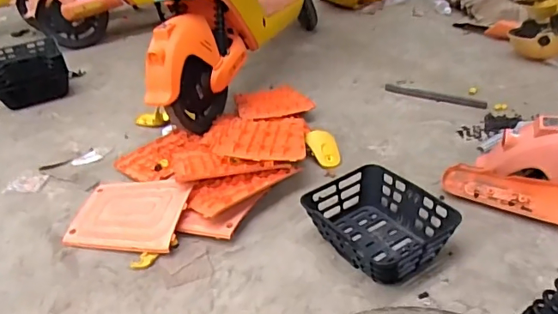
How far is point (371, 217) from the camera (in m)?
1.15
